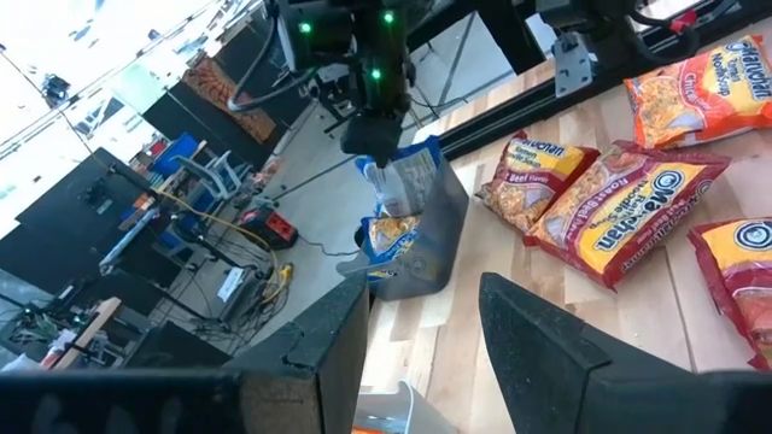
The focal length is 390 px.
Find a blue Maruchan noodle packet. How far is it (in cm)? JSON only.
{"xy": [403, 181], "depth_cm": 51.5}
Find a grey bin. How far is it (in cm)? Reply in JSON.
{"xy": [422, 269], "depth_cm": 46.3}
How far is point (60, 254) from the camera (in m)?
2.59
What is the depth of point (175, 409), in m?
0.04
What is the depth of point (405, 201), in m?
0.53
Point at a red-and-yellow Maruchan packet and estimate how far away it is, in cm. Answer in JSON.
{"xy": [701, 100], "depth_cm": 36.8}
